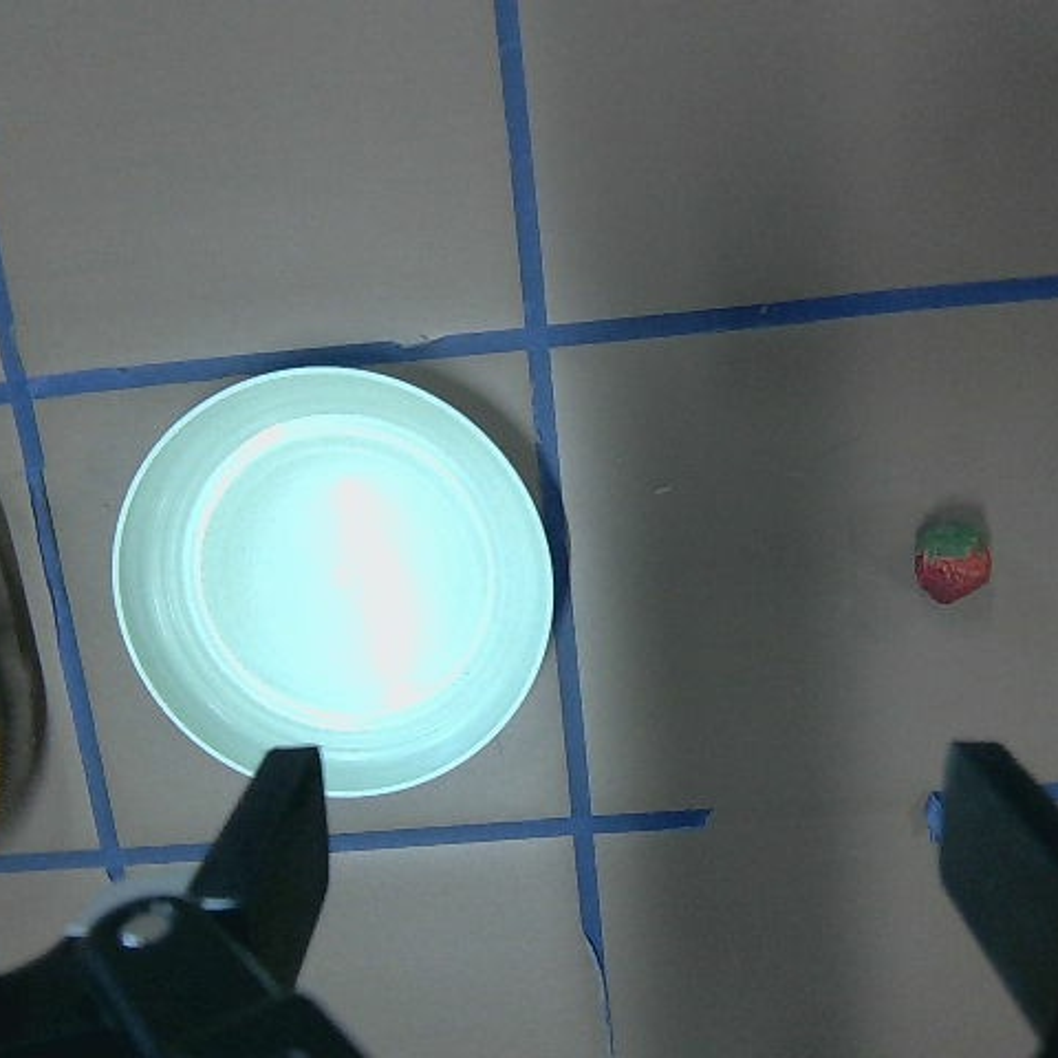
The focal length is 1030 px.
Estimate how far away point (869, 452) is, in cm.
45.6
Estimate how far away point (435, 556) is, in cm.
46.6
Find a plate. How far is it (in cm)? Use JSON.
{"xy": [336, 583], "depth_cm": 47.2}
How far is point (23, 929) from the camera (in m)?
0.527
